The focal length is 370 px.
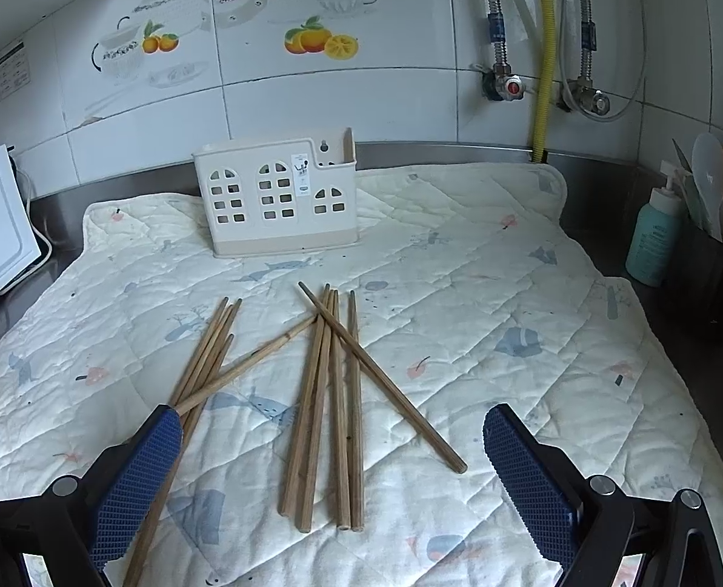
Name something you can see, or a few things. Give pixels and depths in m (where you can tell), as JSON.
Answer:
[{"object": "teal pump bottle", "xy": [651, 237]}, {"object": "cream utensil holder", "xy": [279, 203], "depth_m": 0.431}, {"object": "quilted cream mat", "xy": [512, 315], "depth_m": 0.335}]

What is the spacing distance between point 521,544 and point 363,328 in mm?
223

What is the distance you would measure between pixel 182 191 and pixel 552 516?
595mm

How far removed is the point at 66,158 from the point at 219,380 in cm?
58.6

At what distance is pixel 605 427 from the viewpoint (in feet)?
0.71

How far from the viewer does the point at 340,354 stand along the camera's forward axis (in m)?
0.30

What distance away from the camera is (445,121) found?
1.581 ft

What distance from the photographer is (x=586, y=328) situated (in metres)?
0.31

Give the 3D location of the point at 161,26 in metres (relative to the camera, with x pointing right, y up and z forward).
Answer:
(-0.288, 0.408, 0.393)

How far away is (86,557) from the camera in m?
0.04

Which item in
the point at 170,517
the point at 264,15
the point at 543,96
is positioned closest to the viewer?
the point at 170,517

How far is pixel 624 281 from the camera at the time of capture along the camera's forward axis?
13.43 inches

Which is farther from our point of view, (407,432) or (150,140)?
(150,140)

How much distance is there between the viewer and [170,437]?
0.09 metres

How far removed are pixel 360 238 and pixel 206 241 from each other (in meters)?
0.23

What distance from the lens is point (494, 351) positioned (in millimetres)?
297

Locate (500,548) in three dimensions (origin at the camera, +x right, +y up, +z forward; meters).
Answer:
(0.080, -0.139, 0.160)
